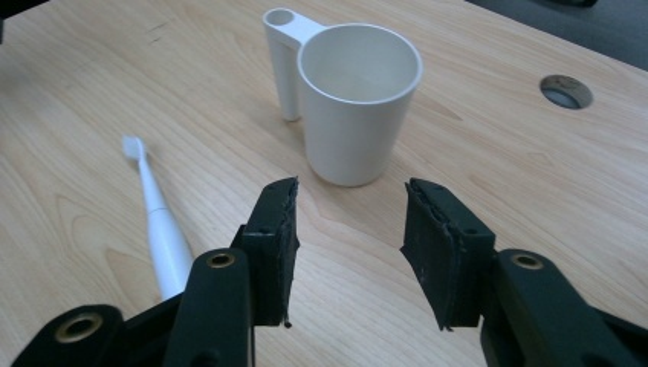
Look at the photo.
Operator: Distance between the spot at pixel x=269, y=321 and the spot at pixel x=127, y=210 please
I need it in millimetres.
Robot: 226 mm
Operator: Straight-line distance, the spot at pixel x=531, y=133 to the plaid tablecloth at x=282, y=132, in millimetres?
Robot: Not in view
Operator: Does the gap between the lens and the toothbrush at x=156, y=214 exceed 560 mm?
Robot: Nope
Operator: cup visible?
Robot: Yep
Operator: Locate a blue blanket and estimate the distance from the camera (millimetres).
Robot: Blue blanket not found
Operator: Quick one: depth of the spot at pixel x=554, y=234, in millimetres?
Robot: 248 mm
